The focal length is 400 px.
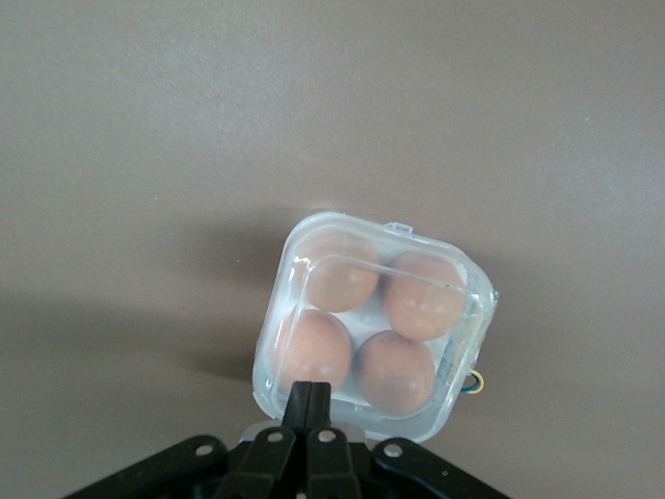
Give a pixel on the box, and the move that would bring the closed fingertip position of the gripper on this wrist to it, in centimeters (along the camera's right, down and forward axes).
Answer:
(374, 323), offset (3.0, -2.6, 4.5)

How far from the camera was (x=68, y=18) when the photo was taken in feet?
0.63

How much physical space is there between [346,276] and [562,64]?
0.17 meters

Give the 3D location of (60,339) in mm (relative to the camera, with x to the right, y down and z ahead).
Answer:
(-157, 49, 228)

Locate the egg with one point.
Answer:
(314, 348)

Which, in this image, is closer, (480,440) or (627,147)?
(627,147)

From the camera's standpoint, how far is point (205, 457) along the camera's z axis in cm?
10.6

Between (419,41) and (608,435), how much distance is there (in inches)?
11.58

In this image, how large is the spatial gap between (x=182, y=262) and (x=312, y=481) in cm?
16.4

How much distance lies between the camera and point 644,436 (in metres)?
0.29

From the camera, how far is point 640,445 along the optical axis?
290mm

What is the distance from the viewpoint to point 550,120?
9.00 inches

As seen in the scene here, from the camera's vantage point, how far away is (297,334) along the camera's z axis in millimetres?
196

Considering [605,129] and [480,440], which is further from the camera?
[480,440]

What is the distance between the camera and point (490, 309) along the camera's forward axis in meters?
0.24

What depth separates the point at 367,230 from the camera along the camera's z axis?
21.0 cm

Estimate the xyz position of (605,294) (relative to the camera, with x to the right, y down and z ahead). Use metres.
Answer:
(0.174, 0.026, 0.258)

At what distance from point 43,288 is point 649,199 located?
0.36 metres

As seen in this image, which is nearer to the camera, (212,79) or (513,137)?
(212,79)
